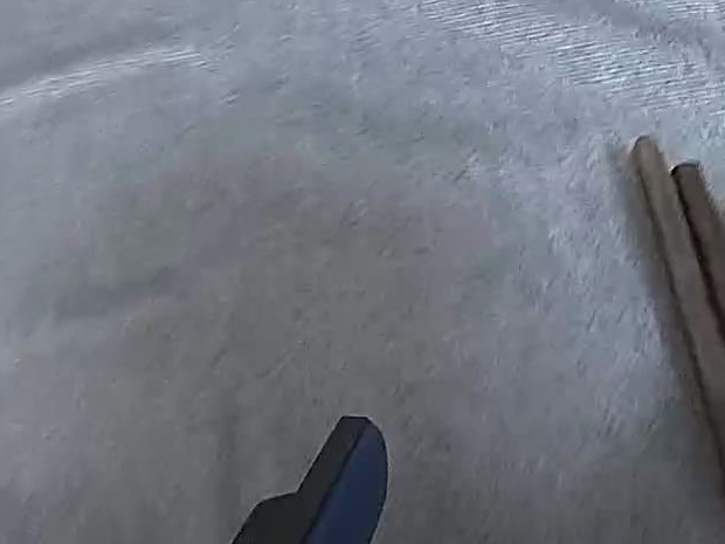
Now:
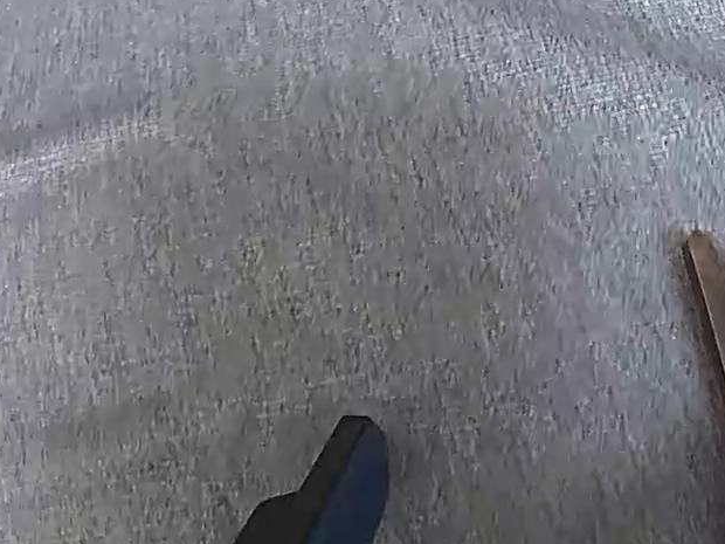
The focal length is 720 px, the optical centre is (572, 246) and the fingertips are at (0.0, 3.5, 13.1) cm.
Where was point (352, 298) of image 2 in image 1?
[350, 189]
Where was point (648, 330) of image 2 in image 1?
[599, 231]
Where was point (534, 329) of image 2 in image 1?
[503, 224]
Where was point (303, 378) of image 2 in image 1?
[304, 256]
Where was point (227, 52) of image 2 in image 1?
out of view
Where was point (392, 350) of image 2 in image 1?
[381, 232]
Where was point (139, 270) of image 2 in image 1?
[159, 161]
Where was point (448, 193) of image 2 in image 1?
[433, 112]
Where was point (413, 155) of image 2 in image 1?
[403, 81]
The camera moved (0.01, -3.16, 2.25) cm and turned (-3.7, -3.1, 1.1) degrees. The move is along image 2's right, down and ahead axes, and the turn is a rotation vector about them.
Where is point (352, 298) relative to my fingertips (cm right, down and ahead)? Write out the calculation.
Same point in image 1: (350, 189)
Lens distortion: small
Corrected for the turn = (350, 189) rotated by (3.7, 3.1, -1.1) degrees = (389, 147)
Shift in y = 147 - 298 = -151 px
Pixels from centre = 147 - 246 = -99 px
Depth = (focal length * move down - pixels from centre * move ahead) / shift = (720 * (-3.16) - (-99) * 2.25) / (-151) = (-2275.2 - (-222.75)) / (-151) = -2052.45 / (-151) = 13.6 cm
Right of the camera = (x - centre x) * depth / focal length = (352 - 572) * 13.6 / 720 = -4.2 cm
Down from the camera = (y - centre y) * depth / focal length = (298 - 246) * 13.6 / 720 = 1.0 cm
Offset = (right, down, depth) - fingertips = (-4.2, 1.0, 13.6) - (0.0, 3.5, 13.1) = (-4.2, -2.5, 0.5) cm
Is that point where the fingertips would close? no
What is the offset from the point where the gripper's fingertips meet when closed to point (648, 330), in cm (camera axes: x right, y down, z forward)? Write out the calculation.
Same point in image 1: (599, 231)
Lens distortion: small
Corrected for the turn = (599, 231) rotated by (3.7, 3.1, -1.1) degrees = (638, 183)
Shift in y = 183 - 330 = -147 px
Pixels from centre = 183 - 246 = -63 px
Depth = (focal length * move down - pixels from centre * move ahead) / shift = (720 * (-3.16) - (-63) * 2.25) / (-147) = (-2275.2 - (-141.75)) / (-147) = -2133.45 / (-147) = 14.5 cm
Right of the camera = (x - centre x) * depth / focal length = (648 - 572) * 14.5 / 720 = 1.5 cm
Down from the camera = (y - centre y) * depth / focal length = (330 - 246) * 14.5 / 720 = 1.7 cm
Offset = (right, down, depth) - fingertips = (1.5, 1.7, 14.5) - (0.0, 3.5, 13.1) = (1.5, -1.8, 1.4) cm
Is that point where the fingertips would close? no
